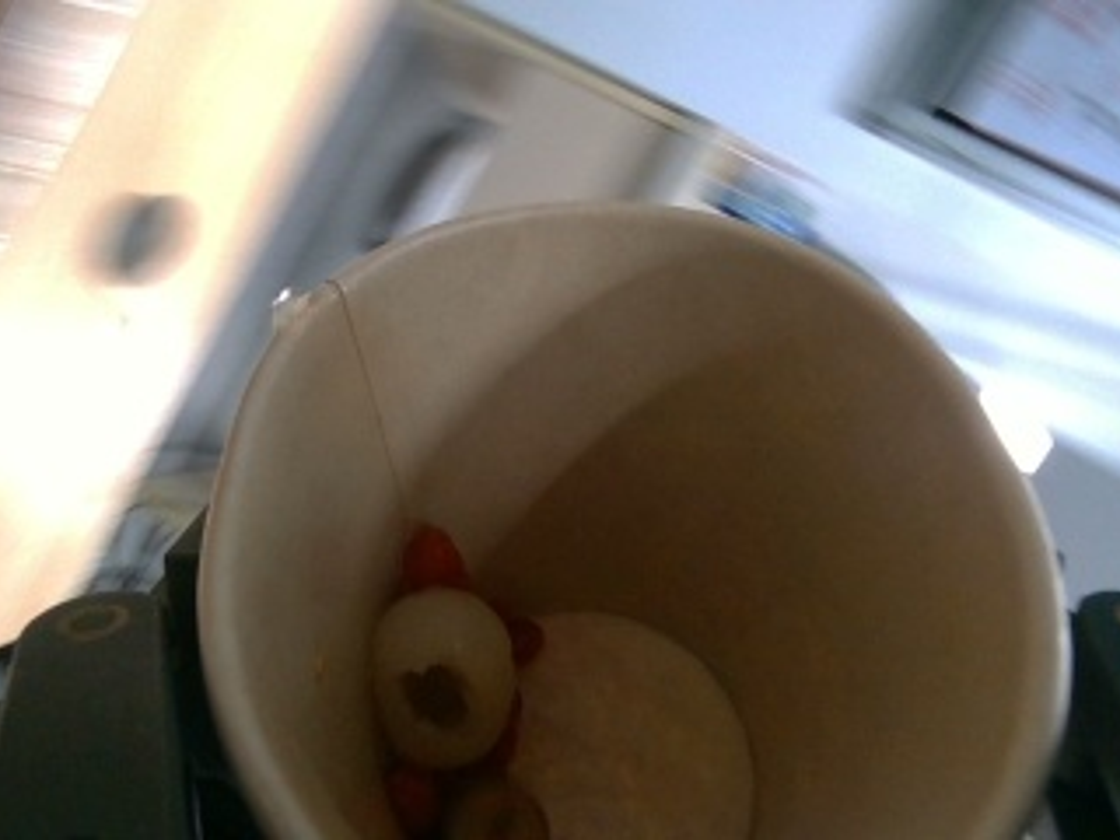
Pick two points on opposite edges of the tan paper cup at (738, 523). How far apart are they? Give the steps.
Real span ≈ 7.5 cm
Opposite edges: (208, 523), (1041, 523)
Span in pixels = 1041 - 208 = 833 px
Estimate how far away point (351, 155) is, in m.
1.661
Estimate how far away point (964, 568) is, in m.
0.075
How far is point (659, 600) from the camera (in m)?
0.147
